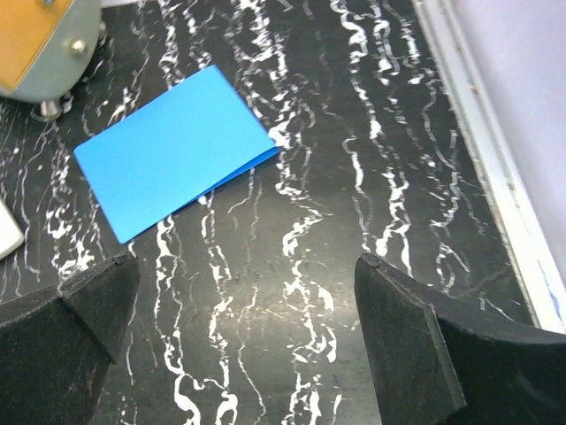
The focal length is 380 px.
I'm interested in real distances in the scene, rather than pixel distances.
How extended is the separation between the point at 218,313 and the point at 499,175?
0.383 metres

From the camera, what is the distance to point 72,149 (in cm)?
50.4

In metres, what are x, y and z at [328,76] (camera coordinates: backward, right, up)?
(-0.548, 0.064, 0.192)

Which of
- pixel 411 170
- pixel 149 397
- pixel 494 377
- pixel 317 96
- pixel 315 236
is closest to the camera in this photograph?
pixel 494 377

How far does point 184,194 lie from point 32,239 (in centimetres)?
19.7

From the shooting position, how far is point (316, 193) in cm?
47.9

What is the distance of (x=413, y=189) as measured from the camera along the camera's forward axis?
1.580 ft

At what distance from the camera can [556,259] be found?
0.460 metres

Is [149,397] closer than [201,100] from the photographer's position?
Yes

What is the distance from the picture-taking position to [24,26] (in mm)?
417

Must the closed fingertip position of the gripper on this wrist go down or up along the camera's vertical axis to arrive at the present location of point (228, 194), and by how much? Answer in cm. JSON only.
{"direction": "up", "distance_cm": 4.2}

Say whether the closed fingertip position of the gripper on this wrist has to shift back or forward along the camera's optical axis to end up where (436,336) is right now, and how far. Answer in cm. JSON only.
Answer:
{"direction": "back", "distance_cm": 6.7}

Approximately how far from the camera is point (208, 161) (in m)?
0.483

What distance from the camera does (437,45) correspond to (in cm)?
57.0

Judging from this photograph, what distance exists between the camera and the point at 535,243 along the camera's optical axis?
465 mm

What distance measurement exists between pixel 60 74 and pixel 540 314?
0.644m

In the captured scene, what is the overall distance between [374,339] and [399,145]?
42.1cm

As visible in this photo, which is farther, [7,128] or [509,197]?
[7,128]

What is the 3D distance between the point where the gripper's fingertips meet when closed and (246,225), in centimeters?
31.7

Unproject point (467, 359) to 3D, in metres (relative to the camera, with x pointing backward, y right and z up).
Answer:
(-0.070, 0.033, -0.026)

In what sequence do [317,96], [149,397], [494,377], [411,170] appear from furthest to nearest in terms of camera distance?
[317,96] → [411,170] → [149,397] → [494,377]

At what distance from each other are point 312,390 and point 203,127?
0.342 meters

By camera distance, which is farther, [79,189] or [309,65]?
[309,65]

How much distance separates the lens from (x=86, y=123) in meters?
0.520

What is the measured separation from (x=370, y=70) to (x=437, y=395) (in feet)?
1.761

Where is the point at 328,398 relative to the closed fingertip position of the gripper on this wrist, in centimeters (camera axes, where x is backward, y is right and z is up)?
(-24.4, 6.2, -17.2)

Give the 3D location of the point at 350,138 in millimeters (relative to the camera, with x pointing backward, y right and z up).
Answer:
(-510, 88, 97)
